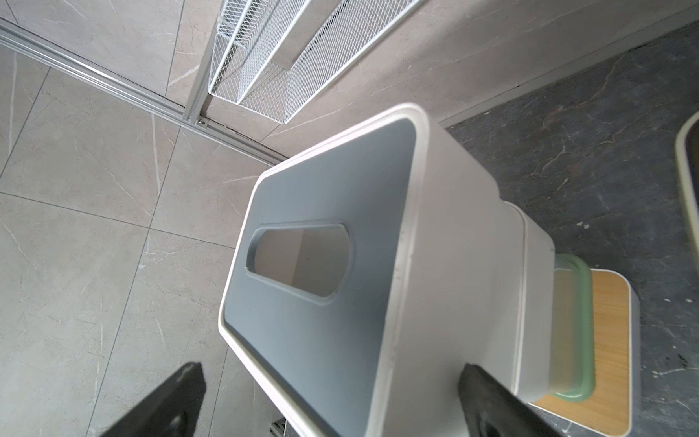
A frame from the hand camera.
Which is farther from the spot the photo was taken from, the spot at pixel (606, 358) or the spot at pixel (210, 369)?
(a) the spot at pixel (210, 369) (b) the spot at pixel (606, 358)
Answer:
(a) the spot at pixel (210, 369)
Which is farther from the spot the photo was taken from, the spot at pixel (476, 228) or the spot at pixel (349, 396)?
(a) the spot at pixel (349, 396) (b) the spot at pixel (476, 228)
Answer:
(b) the spot at pixel (476, 228)
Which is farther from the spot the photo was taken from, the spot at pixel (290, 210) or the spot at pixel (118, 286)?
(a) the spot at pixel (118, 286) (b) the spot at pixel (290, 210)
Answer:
(a) the spot at pixel (118, 286)
